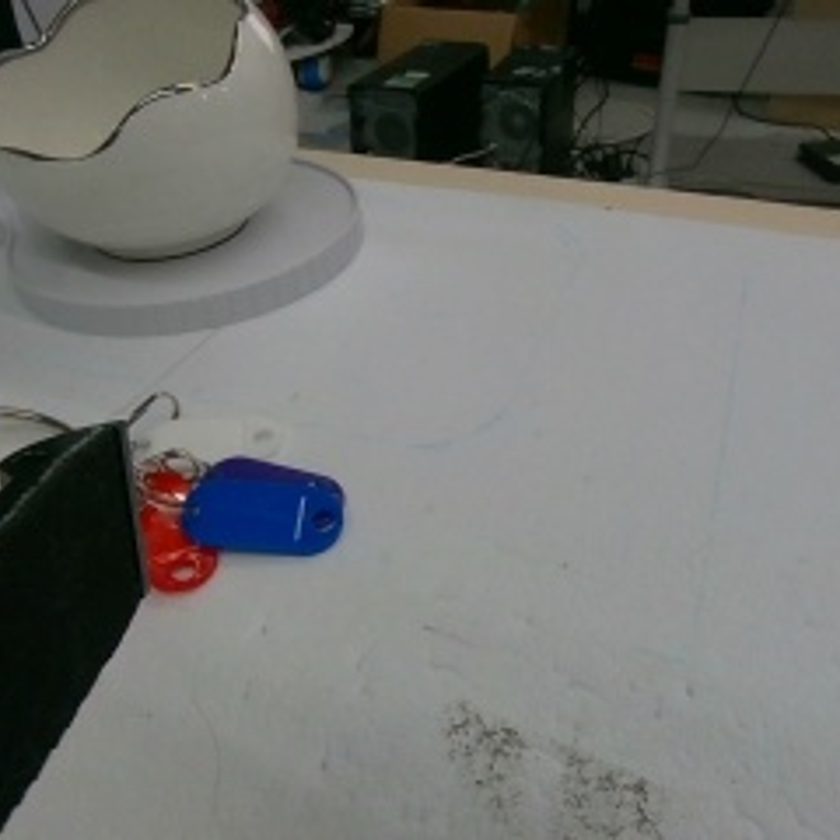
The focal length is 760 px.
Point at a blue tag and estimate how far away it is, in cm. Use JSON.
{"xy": [264, 509], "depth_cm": 21.9}
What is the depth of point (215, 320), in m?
0.32
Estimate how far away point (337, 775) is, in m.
0.17
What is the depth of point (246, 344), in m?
0.30
